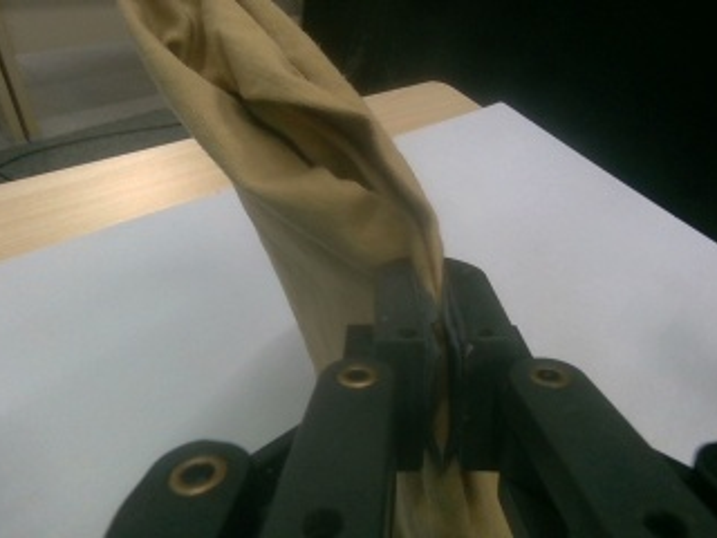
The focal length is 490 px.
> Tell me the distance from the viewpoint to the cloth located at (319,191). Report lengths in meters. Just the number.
0.100
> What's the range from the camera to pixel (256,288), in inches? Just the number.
13.3
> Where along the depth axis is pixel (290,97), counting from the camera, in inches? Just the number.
3.8
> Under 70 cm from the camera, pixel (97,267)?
Yes
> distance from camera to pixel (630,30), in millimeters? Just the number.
884
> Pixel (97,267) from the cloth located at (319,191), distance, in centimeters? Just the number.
27.5
